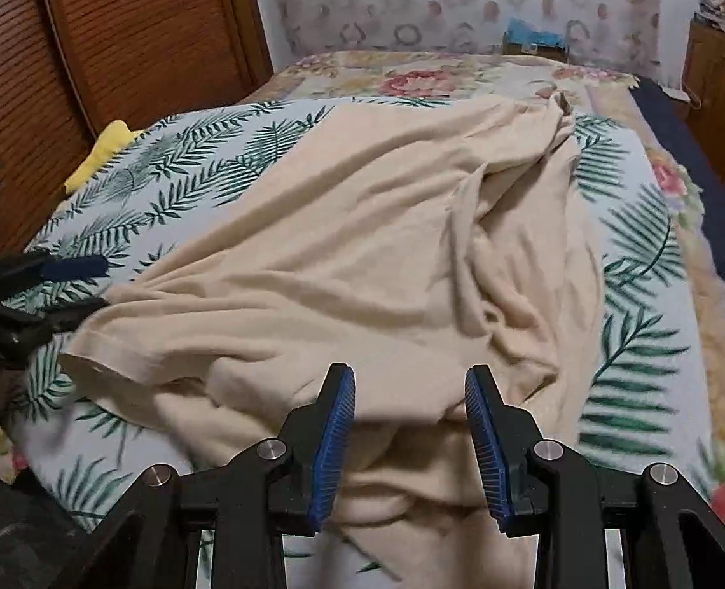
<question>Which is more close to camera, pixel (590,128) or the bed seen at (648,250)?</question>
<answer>The bed seen at (648,250) is in front.</answer>
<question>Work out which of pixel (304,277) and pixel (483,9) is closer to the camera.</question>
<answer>Pretty sure it's pixel (304,277).</answer>
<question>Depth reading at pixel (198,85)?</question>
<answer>About 113.0 centimeters.</answer>
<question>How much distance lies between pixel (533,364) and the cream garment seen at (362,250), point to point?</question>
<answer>About 11.8 centimeters.</answer>
